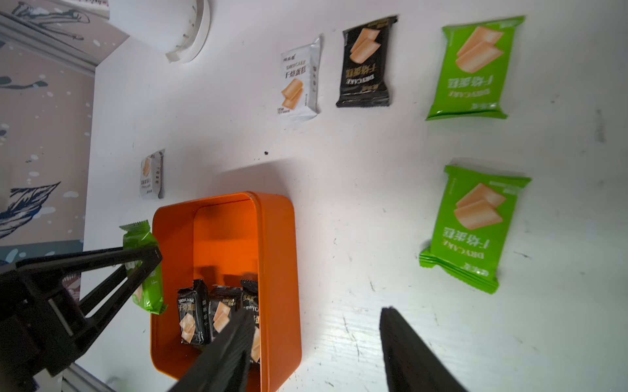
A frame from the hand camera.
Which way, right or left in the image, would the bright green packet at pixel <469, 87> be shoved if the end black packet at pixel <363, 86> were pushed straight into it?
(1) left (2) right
2
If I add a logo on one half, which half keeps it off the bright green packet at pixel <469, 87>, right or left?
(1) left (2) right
1
